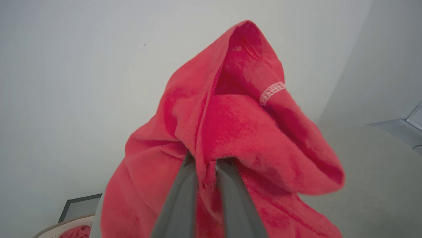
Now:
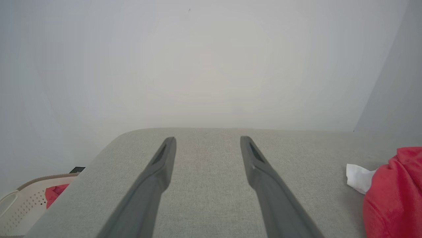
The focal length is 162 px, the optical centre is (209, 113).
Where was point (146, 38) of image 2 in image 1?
[121, 83]
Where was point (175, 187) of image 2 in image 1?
out of view
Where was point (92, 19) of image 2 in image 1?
[53, 71]
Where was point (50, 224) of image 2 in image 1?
out of view
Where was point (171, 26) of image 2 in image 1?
[147, 70]
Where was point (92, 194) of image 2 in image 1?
out of view
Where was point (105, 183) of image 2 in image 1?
out of view
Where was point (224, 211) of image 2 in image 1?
out of view
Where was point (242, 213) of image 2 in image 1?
out of view
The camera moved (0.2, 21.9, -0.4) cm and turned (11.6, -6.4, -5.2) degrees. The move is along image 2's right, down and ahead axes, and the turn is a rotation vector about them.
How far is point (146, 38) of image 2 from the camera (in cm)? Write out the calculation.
In image 1: (121, 83)
Lens distortion: small
Without the rotation = (121, 83) rotated by (-11.6, 6.4, 5.2) degrees = (146, 110)
Shift in y = 110 − 38 = 72 px
Pixels from centre = 110 − 113 = -3 px
Depth = (focal length × move down − pixels from centre × move ahead) / shift = (162 × 21.9 − (-3) × (-0.4)) / 72 = (3547.8 − 1.2) / 72 = 3546.6 / 72 = 49.3 cm
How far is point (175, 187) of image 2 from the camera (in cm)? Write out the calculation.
In image 1: out of view, so can't triangulate
Depth by eye ≈ 28.3 cm
